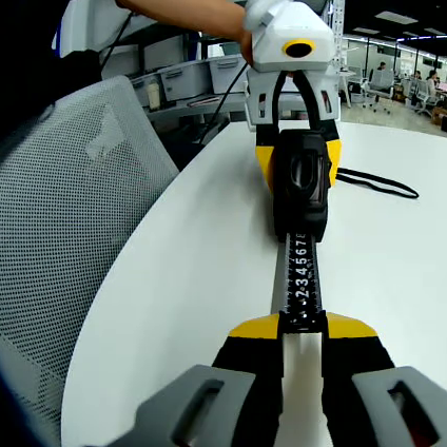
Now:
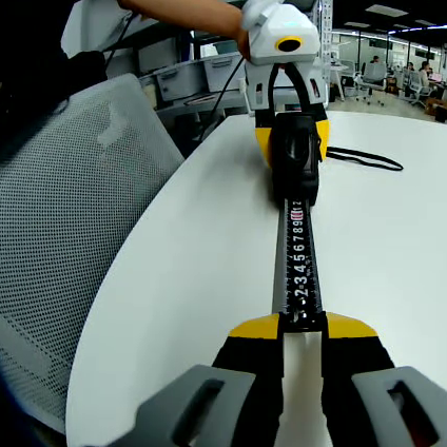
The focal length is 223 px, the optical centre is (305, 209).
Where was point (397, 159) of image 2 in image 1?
[412, 185]
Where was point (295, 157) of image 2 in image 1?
[301, 185]
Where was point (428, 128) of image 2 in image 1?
[439, 143]
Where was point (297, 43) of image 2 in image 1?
[308, 48]
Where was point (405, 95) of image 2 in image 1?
[411, 103]
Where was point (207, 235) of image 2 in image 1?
[199, 267]
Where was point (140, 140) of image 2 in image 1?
[133, 149]
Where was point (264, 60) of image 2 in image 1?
[269, 67]
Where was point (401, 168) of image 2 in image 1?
[416, 195]
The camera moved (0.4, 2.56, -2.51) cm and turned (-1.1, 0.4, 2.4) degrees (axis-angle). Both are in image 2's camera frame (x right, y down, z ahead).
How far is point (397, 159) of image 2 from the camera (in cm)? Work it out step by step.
In image 1: (412, 185)
Lens distortion: too large to triangulate
Estimated depth ≈ 32.7 cm
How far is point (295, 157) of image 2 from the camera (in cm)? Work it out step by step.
In image 1: (301, 185)
Lens distortion: small
Without the rotation = (301, 185) rotated by (1.1, -0.4, -2.4) degrees = (298, 181)
Disparity in y = 181 − 157 = 24 px
Pixels from centre = 181 − 209 = -28 px
Depth = (focal length × move down − pixels from centre × move ahead) / disparity = (223 × 2.56 − (-28) × (-2.51)) / 24 = (570.88 − 70.28) / 24 = 500.6 / 24 = 20.9 cm
